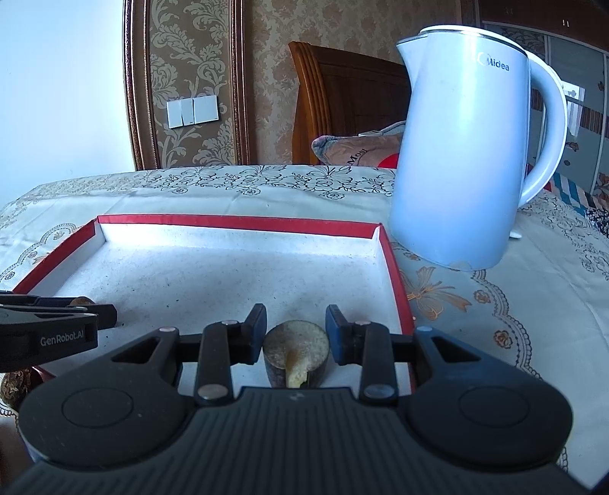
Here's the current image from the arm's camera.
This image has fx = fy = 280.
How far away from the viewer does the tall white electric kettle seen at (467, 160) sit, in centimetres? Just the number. 21.1
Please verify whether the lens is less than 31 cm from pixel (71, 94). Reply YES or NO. NO.
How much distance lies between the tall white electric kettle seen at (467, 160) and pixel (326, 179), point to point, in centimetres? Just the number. 26.7
